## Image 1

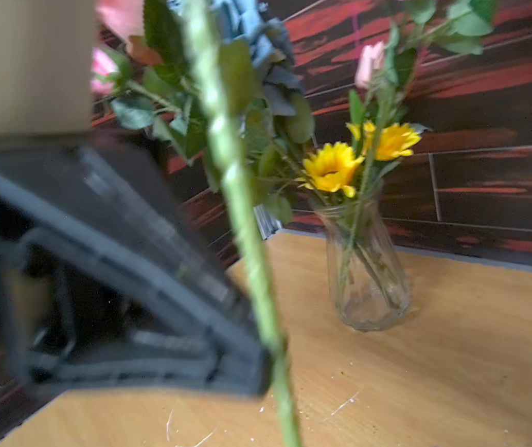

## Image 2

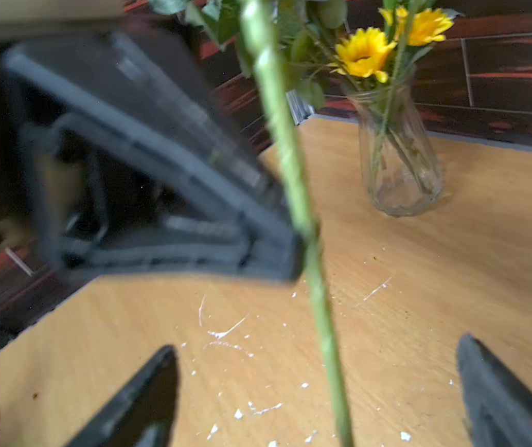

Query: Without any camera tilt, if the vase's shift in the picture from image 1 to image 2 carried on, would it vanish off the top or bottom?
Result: top
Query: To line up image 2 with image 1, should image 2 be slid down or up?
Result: down
